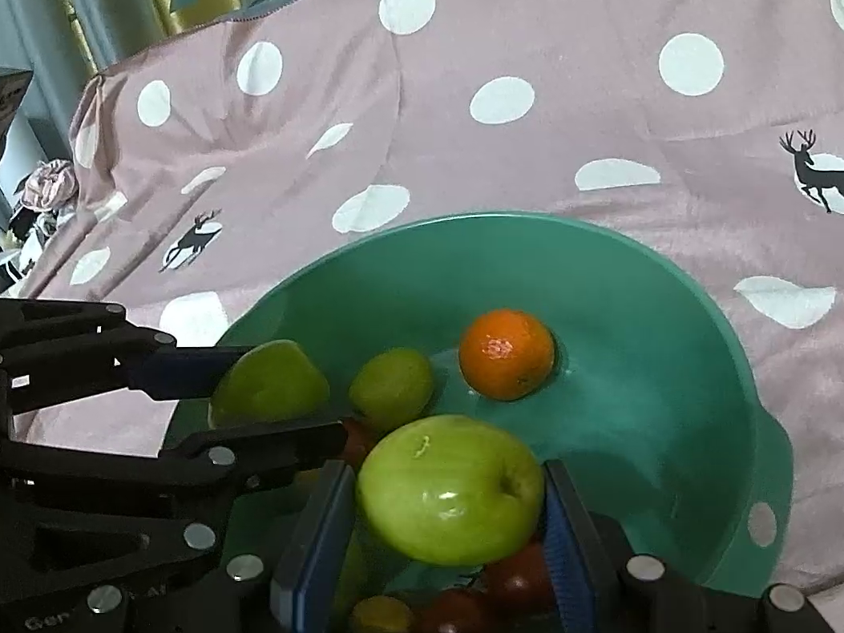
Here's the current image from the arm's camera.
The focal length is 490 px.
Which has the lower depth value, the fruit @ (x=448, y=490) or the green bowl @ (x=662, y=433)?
the fruit
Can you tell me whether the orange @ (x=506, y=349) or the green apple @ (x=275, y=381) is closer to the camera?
the green apple
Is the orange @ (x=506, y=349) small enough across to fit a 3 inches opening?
yes
